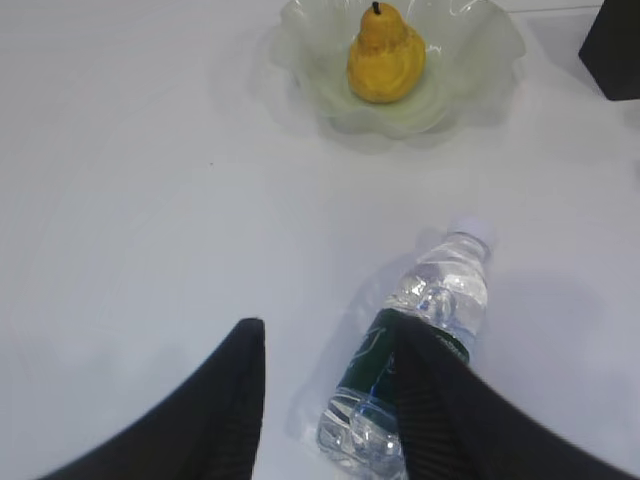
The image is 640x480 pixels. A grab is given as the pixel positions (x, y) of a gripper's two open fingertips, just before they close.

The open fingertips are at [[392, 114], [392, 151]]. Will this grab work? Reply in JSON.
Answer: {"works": true}

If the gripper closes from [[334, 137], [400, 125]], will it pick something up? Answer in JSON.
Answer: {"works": false, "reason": "slips"}

